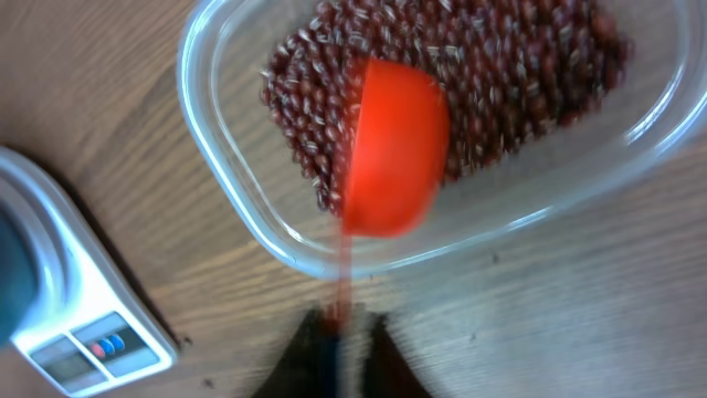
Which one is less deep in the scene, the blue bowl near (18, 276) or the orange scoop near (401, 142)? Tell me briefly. Closer: the orange scoop
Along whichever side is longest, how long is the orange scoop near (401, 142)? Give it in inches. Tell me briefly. It's 2.1 inches long.
